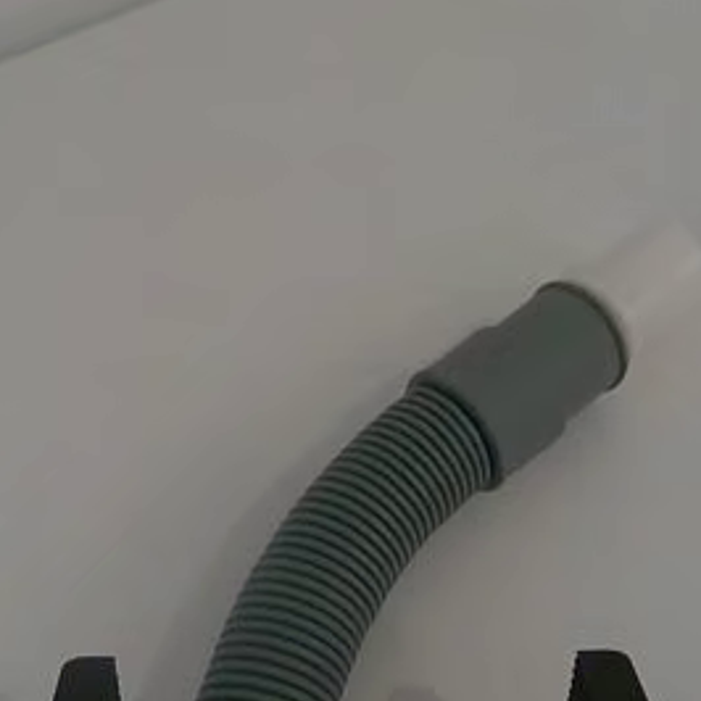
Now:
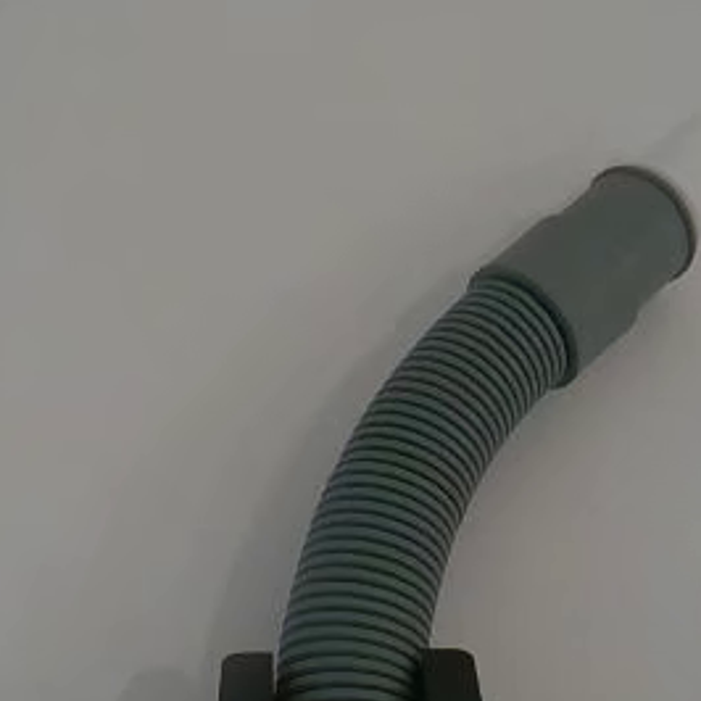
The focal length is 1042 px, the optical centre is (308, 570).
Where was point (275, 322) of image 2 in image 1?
[173, 423]
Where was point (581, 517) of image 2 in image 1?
[469, 591]
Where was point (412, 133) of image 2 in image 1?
[294, 228]
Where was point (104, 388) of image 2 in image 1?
[13, 499]
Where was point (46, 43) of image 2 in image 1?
out of view
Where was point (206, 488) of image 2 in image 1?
[116, 589]
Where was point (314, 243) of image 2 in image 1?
[207, 343]
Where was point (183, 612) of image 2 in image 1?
out of view
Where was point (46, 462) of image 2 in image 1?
out of view
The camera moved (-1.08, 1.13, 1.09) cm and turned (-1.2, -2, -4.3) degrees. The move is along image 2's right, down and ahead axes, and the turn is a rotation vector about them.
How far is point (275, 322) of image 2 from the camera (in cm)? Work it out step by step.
Match in image 1: (173, 423)
Lens distortion: small
Without the rotation = (173, 423) rotated by (1.2, 2, 4.3) degrees = (222, 393)
Disparity in y = 393 − 322 = 71 px
Pixels from centre = 393 − 570 = -177 px
Depth = (focal length × move down − pixels from centre × move ahead) ÷ disparity = (1042 × 1.13 − (-177) × 1.09) ÷ 71 = (1177.46 − (-192.93)) ÷ 71 = 1370.39 ÷ 71 = 19.3 cm
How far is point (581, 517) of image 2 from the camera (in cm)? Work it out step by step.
Match in image 1: (469, 591)
Lens distortion: small
Without the rotation = (469, 591) rotated by (1.2, 2, 4.3) degrees = (505, 583)
Disparity in x = 505 − 581 = -76 px
Pixels from centre = 505 − 308 = 197 px
Depth = (focal length × move right − pixels from centre × move ahead) ÷ disparity = (1042 × (-1.08) − 197 × 1.09) ÷ (-76) = (-1125.36 − 214.73) ÷ (-76) = -1340.09 ÷ (-76) = 17.6 cm
